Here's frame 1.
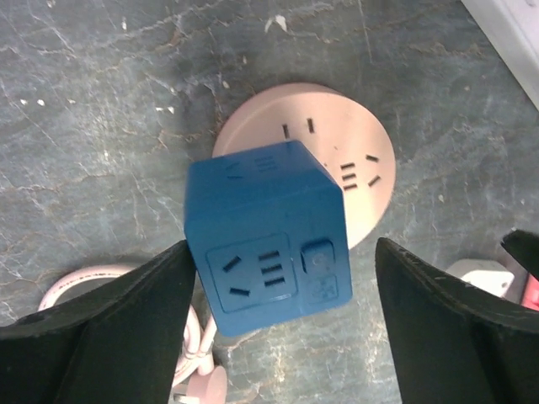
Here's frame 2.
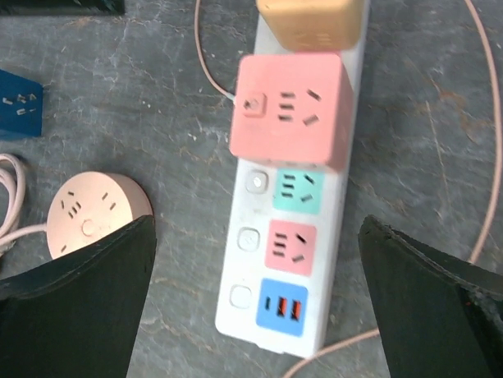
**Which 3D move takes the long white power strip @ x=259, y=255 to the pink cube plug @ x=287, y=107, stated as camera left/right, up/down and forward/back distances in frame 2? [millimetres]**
Right: 15 millimetres / up: 93 millimetres / back: 61 millimetres

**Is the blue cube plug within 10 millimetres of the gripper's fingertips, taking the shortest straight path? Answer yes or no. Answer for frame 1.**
No

